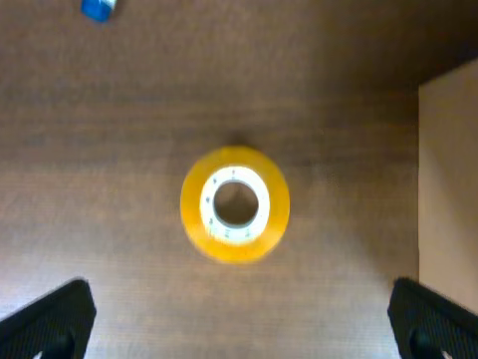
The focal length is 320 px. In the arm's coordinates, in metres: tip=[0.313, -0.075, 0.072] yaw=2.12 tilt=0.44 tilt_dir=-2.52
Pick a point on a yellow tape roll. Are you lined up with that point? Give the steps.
Yellow tape roll: at (232, 243)
Spot straight below the gripper: (248, 247)
Error right in the image ≈ -0.008 m
Error up in the image ≈ 0.001 m
Image right, in the arm's axes = (cos(yaw), sin(yaw)) = (cos(2.12), sin(2.12)) = (-0.522, 0.853)
Image up, in the arm's axes = (-sin(yaw), cos(yaw)) = (-0.853, -0.522)
Move = error right * image right + error up * image up = -0.008 * (-0.522, 0.853) + 0.001 * (-0.853, -0.522) = (0.003, -0.007) m
Goal = tip + move = (0.313, -0.075) + (0.003, -0.007) = (0.316, -0.082) m
Distance to move = sqrt(0.003^2 + (-0.007)^2) = 0.008 m
Lined up (within 0.02 m)? 0.008 < 0.02, so yes
